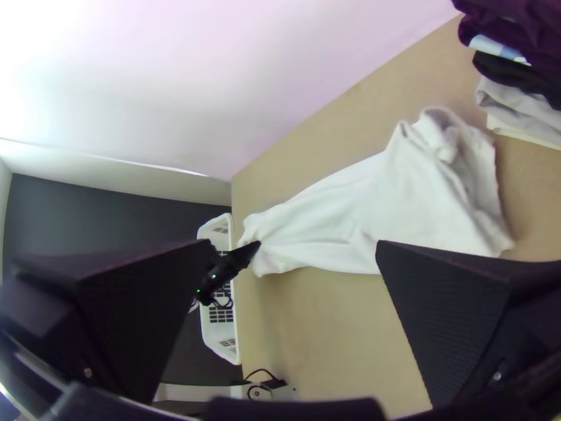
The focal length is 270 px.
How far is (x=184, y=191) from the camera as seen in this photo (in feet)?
5.116

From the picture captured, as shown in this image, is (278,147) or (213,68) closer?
(213,68)

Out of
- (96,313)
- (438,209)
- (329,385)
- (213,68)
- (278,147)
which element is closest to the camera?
(96,313)

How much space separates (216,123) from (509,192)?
82.4 centimetres

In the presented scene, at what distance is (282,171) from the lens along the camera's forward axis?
68.8 centimetres

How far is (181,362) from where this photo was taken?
143.4cm

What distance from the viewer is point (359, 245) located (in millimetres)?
446

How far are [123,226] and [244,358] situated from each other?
1.188 m

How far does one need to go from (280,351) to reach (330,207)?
16.32 inches

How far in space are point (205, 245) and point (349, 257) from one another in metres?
0.398

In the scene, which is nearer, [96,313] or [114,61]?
[96,313]

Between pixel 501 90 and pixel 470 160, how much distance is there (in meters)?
0.103

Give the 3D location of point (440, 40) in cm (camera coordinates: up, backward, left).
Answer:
(27.5, -31.6, -26.4)

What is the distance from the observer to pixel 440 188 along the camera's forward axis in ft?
0.972

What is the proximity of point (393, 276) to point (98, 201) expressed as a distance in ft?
5.953

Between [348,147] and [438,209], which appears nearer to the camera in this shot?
[438,209]

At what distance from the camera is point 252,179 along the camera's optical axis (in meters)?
0.832

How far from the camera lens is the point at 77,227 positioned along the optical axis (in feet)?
4.357

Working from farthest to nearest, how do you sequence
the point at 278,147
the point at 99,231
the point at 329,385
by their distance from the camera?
the point at 99,231
the point at 278,147
the point at 329,385

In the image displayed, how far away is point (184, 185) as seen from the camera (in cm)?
146.1

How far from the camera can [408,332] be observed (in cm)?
8.1

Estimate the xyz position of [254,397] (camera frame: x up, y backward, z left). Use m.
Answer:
(-0.440, -0.513, 0.067)

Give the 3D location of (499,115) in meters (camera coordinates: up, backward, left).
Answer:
(0.102, -0.219, -0.255)
